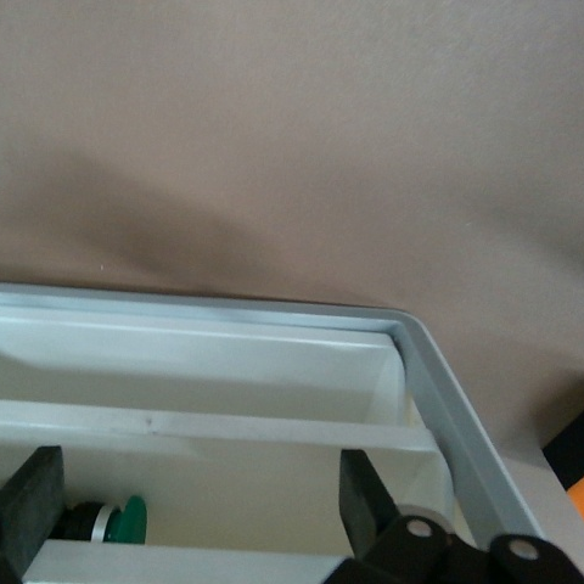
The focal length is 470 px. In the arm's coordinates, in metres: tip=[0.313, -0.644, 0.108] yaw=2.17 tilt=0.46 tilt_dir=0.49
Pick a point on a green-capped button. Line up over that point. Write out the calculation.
Green-capped button: at (122, 524)
Spot straight below the gripper: (220, 314)
Error right in the image ≈ -0.038 m
Error up in the image ≈ -0.053 m
Image right, in the arm's axes = (cos(yaw), sin(yaw)) = (cos(2.17), sin(2.17)) = (-0.564, 0.826)
Image up, in the arm's axes = (-sin(yaw), cos(yaw)) = (-0.826, -0.564)
Move = error right × image right + error up × image up = -0.038 × (-0.564, 0.826) + (-0.053) × (-0.826, -0.564) = (0.065, -0.001) m
Goal = tip + move = (0.313, -0.644) + (0.065, -0.001) = (0.378, -0.645) m
Length of the move = √(0.065² + (-0.001)²) = 0.065 m
Lined up to begin with (within 0.02 m)? 0.065 ≥ 0.02, so no
